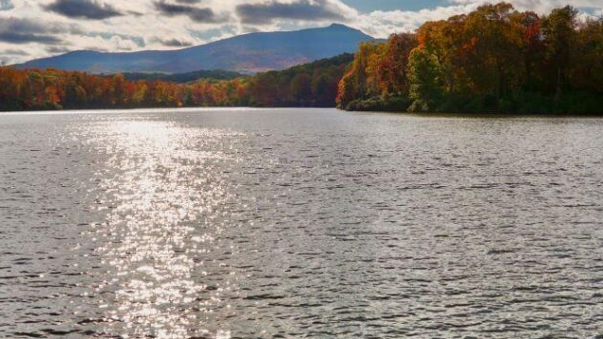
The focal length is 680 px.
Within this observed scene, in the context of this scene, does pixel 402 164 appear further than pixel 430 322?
Yes

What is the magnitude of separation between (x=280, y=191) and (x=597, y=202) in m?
15.8

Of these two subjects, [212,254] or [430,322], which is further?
[212,254]

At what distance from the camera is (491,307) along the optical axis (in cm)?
1663

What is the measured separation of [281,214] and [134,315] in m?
14.5

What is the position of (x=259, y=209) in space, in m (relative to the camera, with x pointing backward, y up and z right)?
(-31.30, -1.84, -1.93)

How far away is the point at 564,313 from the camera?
1607cm

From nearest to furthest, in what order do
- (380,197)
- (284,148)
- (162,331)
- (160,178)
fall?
(162,331) → (380,197) → (160,178) → (284,148)

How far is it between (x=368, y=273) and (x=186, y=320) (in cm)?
628

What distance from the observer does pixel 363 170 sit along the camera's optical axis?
1851 inches

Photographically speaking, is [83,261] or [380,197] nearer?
[83,261]

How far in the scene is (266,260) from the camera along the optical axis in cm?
2138

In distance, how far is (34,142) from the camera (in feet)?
254

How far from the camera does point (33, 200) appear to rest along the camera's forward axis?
33105 mm

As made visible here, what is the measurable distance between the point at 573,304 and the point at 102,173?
3652 centimetres

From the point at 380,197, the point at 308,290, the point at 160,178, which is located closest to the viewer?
the point at 308,290

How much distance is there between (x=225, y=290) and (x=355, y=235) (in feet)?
27.0

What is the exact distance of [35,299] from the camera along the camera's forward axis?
668 inches

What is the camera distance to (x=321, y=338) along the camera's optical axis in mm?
14433

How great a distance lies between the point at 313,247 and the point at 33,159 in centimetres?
4019

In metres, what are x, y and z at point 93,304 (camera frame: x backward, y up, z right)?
(-16.64, -3.32, -5.12)

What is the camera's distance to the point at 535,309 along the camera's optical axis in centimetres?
1647

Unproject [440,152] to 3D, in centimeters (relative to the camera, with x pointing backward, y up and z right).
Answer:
(-5986, 150, 1216)
